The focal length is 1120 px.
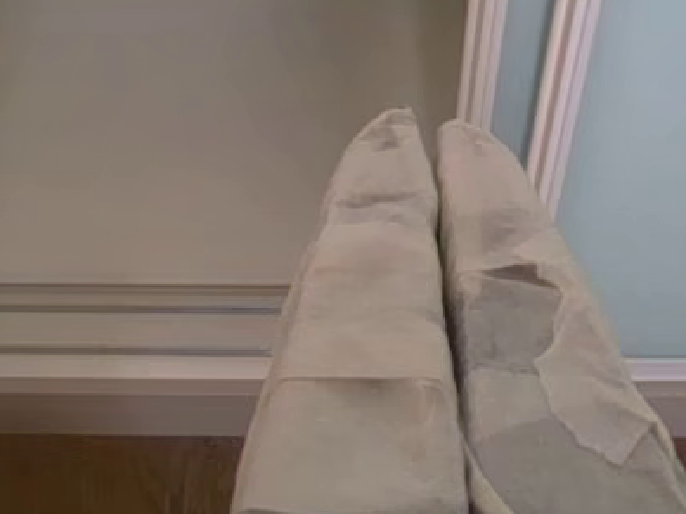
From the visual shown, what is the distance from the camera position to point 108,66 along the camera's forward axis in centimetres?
108.3

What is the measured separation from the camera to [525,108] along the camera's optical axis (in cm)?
67.4

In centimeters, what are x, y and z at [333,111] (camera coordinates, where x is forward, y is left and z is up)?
(104.9, 1.0, 13.7)

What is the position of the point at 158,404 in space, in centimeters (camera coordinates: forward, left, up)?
(88.3, 14.7, -11.6)

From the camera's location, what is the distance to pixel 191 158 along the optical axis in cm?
100.8

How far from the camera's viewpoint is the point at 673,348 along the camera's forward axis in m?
0.870

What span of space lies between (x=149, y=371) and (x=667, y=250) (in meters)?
0.394

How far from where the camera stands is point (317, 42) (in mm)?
1116

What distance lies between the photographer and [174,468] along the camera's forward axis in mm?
889

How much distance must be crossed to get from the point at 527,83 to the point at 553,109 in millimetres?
25

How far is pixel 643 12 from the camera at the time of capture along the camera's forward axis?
0.620m

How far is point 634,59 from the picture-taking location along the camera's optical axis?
646mm

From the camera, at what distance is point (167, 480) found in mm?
882

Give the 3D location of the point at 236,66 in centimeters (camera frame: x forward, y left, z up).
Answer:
(108.8, 10.6, 18.7)
